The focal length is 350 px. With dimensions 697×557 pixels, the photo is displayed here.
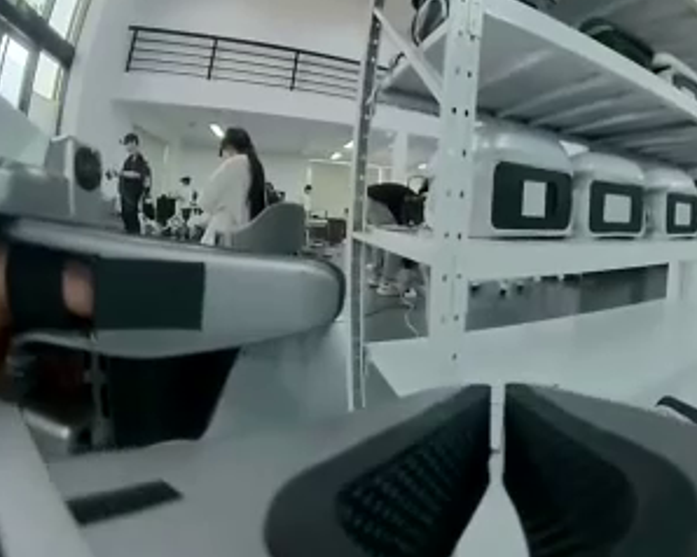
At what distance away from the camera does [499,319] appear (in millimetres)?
2707

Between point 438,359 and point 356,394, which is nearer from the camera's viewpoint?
point 438,359

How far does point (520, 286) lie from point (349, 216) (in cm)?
312.5

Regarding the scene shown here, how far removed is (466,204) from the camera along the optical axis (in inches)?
18.70

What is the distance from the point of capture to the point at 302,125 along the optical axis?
19.806 ft

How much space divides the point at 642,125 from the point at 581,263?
767 millimetres

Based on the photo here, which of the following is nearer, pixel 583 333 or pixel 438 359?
pixel 438 359

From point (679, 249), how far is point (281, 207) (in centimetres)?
177.7

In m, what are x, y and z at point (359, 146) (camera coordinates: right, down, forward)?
(0.015, -0.374, 0.996)

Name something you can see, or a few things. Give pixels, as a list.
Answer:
- white shelving (480, 24)

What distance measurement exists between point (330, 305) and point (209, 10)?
271.44 inches

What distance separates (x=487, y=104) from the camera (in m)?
0.977

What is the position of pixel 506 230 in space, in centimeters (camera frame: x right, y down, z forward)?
(31.8, -9.3, 67.4)

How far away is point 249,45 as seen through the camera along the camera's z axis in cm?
535.0

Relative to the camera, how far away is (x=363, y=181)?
3.354ft

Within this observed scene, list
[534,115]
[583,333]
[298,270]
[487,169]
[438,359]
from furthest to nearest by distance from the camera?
[583,333]
[534,115]
[487,169]
[438,359]
[298,270]

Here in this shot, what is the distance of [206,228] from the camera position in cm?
202.0

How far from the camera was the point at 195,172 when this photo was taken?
23.237 feet
